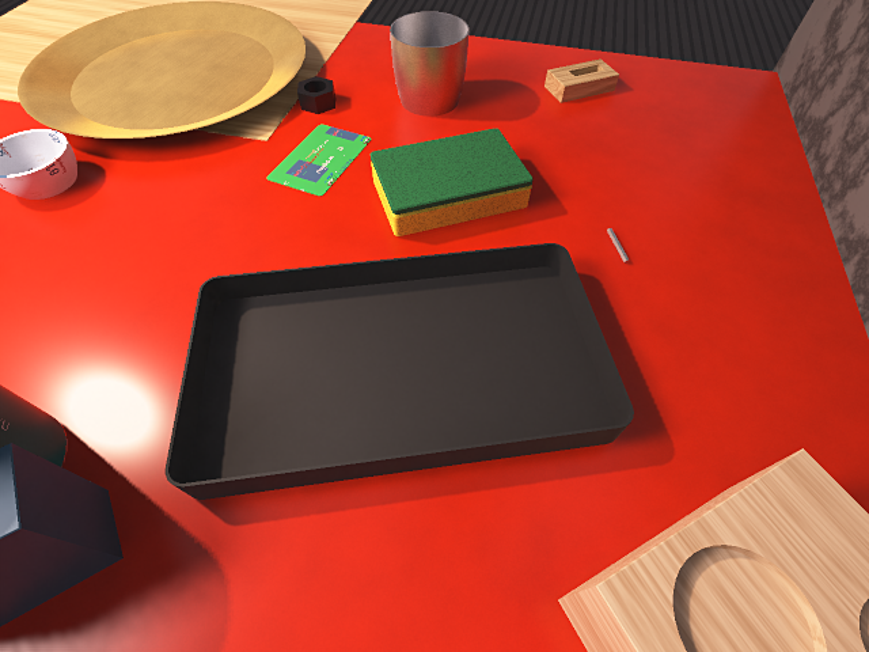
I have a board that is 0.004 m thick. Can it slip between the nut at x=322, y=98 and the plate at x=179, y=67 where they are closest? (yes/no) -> Yes
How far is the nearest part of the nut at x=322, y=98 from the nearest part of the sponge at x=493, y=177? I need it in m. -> Approx. 0.113 m
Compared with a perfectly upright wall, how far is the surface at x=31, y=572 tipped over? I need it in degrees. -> Approx. 0°
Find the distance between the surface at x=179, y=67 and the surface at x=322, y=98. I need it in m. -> Approx. 0.171 m
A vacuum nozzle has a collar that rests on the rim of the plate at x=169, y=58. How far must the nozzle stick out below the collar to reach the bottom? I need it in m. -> Approx. 0.015 m
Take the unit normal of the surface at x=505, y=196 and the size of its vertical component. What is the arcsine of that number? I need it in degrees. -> Approx. 1°
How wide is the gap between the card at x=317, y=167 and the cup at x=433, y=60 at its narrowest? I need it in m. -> Approx. 0.053 m
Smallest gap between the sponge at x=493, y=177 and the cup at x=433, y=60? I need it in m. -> Approx. 0.069 m
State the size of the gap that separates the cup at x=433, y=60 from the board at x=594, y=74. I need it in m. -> Approx. 0.086 m
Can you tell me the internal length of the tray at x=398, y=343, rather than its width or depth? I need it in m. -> Approx. 0.233 m
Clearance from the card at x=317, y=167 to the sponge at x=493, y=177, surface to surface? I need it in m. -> Approx. 0.029 m
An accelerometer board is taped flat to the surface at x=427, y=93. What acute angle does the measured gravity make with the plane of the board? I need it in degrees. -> Approx. 7°
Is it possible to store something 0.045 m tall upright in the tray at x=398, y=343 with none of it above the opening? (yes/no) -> No
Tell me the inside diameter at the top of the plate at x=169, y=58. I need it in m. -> Approx. 0.260 m
